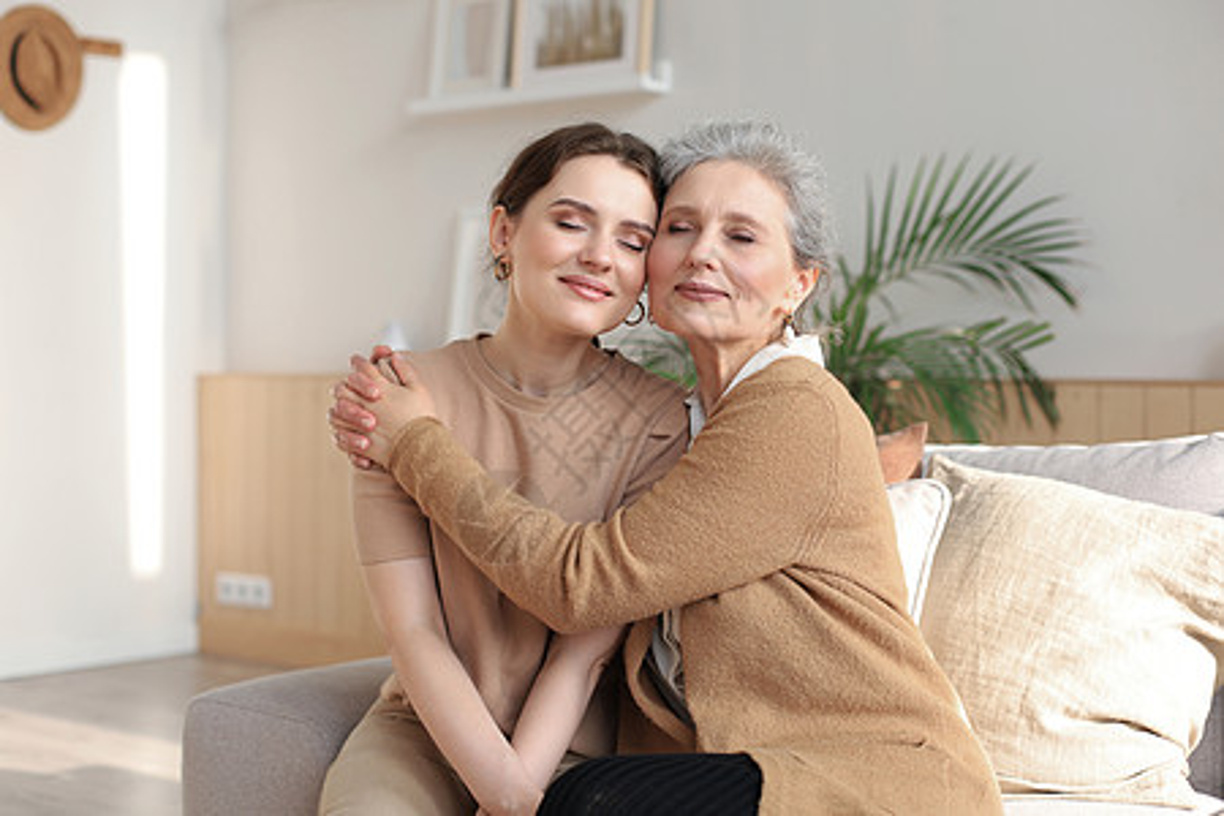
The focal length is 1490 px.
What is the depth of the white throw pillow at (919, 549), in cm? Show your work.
Edges: (895, 484), (919, 623)
Actual size ≈ 18.4 cm
Size in pixels = sqrt((919 - 895)^2 + (623 - 484)^2) = 141 px
Depth = focal length * actual size / size in pixels = 1490 * 18.4 / 141 = 194.4 cm
